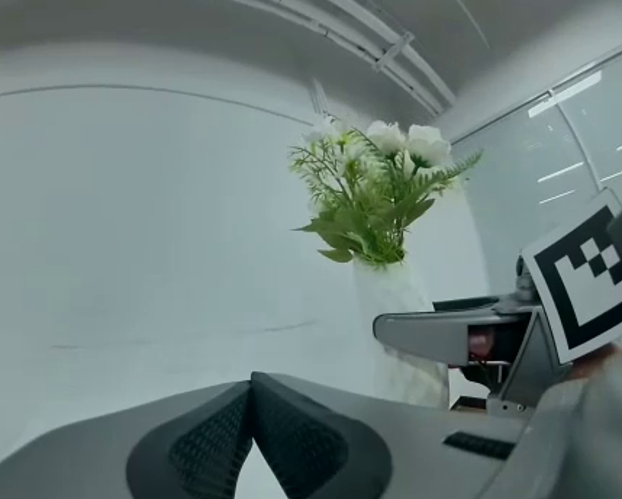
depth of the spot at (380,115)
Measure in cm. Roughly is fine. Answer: 223 centimeters
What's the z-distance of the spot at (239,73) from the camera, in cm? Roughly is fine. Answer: 121 centimeters
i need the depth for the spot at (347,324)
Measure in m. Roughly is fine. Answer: 1.12 meters
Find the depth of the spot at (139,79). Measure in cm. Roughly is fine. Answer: 78 centimeters
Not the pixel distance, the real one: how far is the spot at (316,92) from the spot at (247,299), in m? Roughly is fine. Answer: 1.67 meters
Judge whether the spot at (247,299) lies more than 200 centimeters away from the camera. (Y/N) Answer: N
